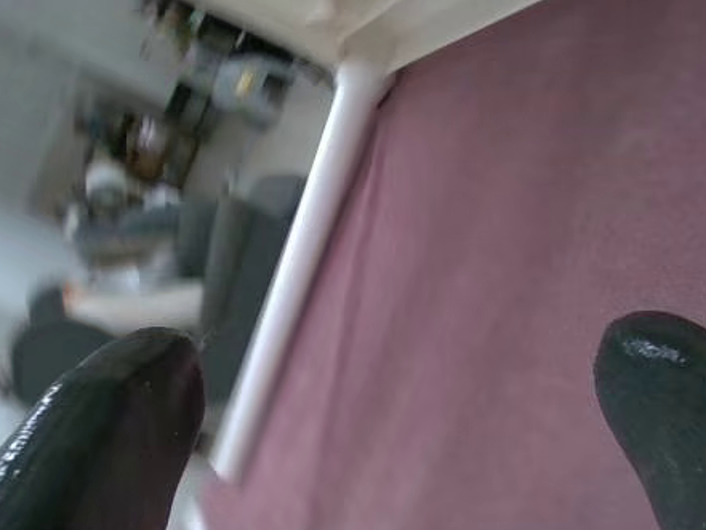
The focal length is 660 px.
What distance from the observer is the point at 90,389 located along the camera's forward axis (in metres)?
0.072

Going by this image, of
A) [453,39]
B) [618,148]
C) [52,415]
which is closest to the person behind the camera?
[52,415]

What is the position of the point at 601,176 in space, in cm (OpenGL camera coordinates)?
(11.6, 4.1, -30.7)

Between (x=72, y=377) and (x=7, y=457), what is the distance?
0.014 meters

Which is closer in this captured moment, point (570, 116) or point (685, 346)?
point (685, 346)

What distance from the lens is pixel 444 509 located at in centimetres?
31.8

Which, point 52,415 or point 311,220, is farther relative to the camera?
point 311,220

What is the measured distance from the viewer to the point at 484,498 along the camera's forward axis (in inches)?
11.65

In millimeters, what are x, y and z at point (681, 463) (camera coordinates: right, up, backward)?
(40, -24, -78)

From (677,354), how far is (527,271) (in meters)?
0.253

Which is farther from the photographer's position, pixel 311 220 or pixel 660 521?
pixel 311 220

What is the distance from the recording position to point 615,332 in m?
0.097

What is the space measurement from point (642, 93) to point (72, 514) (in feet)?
1.018

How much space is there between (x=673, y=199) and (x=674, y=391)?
0.682 ft

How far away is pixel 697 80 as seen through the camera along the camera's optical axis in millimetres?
279

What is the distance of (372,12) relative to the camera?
0.484 meters

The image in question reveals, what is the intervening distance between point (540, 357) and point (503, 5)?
24.6 cm

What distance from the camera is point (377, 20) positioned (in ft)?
1.714

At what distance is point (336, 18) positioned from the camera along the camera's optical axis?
0.512 meters

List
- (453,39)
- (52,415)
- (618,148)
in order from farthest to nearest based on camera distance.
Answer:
(453,39) > (618,148) > (52,415)

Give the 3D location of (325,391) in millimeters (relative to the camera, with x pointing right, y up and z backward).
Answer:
(-21, -97, -496)

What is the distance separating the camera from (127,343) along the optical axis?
0.280 ft

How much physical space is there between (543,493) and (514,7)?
11.89 inches
